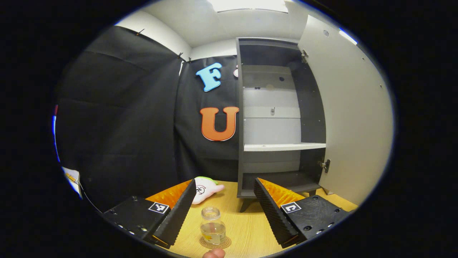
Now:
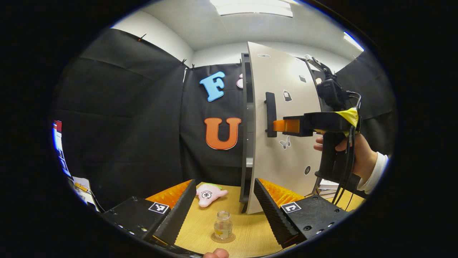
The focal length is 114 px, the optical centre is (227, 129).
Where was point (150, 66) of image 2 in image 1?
[146, 57]
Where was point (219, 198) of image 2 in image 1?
[214, 194]
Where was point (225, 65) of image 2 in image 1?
[222, 57]
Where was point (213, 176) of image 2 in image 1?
[208, 169]
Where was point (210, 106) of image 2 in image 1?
[206, 97]
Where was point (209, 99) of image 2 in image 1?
[205, 90]
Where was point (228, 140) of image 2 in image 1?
[225, 130]
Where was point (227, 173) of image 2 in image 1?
[224, 167]
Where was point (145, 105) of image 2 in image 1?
[139, 95]
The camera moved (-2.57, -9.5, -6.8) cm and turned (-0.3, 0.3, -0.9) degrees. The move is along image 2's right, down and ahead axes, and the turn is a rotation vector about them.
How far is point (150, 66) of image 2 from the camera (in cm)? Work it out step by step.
In image 1: (146, 57)
Lens distortion: too large to triangulate
Depth by eye ≈ 64.3 cm
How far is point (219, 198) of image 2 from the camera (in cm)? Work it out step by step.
In image 1: (214, 194)
Lens distortion: too large to triangulate
Depth by eye ≈ 60.8 cm
